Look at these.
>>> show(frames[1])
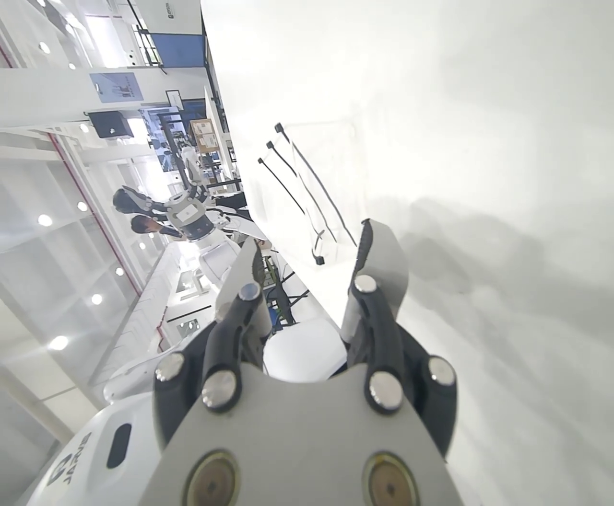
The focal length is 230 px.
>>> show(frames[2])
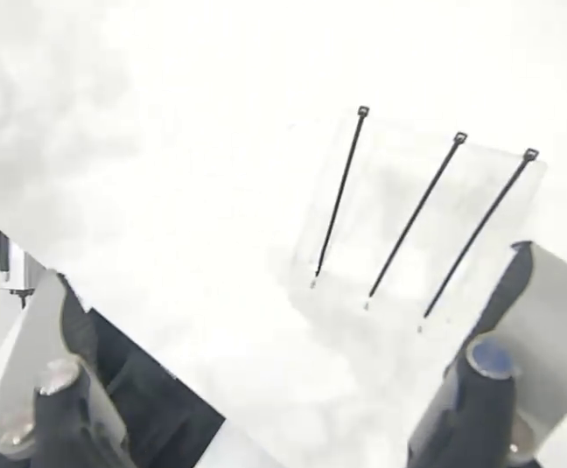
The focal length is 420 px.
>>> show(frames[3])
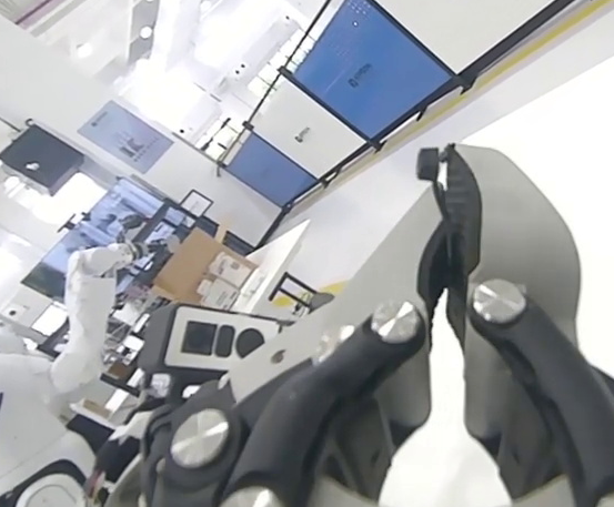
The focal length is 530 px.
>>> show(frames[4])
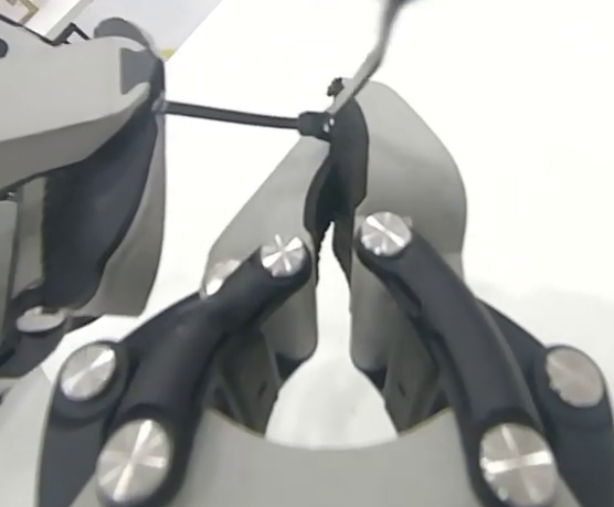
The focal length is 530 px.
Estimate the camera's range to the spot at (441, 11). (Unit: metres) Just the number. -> 0.32
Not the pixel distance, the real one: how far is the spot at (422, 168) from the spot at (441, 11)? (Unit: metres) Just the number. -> 0.28
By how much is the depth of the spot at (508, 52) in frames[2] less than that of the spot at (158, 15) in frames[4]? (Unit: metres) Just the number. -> 2.16
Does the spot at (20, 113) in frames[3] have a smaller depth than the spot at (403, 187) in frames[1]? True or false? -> false
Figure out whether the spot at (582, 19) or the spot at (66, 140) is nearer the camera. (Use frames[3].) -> spot at (582, 19)
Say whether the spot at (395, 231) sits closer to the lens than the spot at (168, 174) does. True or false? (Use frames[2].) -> true
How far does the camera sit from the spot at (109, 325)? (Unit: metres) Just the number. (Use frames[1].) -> 4.50
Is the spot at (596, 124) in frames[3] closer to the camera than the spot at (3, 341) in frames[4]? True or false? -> false
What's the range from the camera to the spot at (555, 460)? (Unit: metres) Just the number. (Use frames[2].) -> 0.20
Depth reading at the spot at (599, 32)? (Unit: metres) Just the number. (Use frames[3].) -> 1.75
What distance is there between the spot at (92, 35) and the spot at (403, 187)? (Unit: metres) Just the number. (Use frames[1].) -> 7.08
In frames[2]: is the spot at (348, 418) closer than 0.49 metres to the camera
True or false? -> true
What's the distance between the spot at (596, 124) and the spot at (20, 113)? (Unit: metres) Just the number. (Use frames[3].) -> 5.76
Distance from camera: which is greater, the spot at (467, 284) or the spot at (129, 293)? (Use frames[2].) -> spot at (129, 293)
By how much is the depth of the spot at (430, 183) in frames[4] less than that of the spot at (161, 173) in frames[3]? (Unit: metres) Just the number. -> 4.99
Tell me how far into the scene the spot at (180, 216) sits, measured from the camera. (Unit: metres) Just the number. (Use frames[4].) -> 0.39
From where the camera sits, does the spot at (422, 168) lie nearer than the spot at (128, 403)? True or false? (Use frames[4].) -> false
